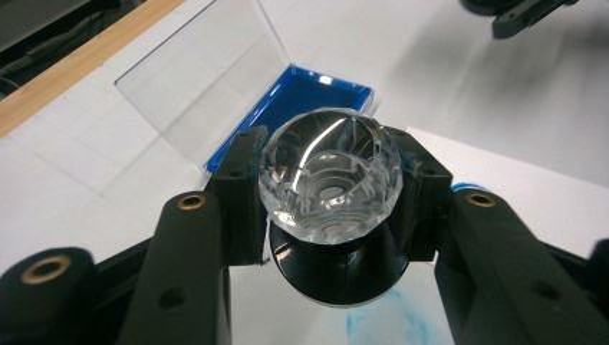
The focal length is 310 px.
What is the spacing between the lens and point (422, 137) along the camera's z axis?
25.5cm

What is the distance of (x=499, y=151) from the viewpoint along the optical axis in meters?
0.240

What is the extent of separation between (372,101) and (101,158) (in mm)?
252

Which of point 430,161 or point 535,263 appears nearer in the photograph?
point 535,263

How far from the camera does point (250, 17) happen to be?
0.265 meters

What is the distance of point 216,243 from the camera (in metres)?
0.064

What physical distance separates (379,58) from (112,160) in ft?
0.896

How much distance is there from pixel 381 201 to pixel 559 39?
0.347 m

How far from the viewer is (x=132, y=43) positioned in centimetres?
37.7

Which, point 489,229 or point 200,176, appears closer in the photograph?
point 489,229

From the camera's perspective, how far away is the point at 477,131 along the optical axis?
0.253 metres

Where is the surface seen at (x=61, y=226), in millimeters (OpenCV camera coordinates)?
(-192, 43, 244)

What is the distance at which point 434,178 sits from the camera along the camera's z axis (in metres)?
0.081

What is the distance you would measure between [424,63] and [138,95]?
0.256 m

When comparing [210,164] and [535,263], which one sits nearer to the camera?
[535,263]

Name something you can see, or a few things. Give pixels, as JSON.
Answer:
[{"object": "clear lid", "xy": [208, 86]}]

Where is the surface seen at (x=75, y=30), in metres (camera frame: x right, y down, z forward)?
(-1.211, -0.750, 1.637)

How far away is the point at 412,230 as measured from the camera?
0.088 metres
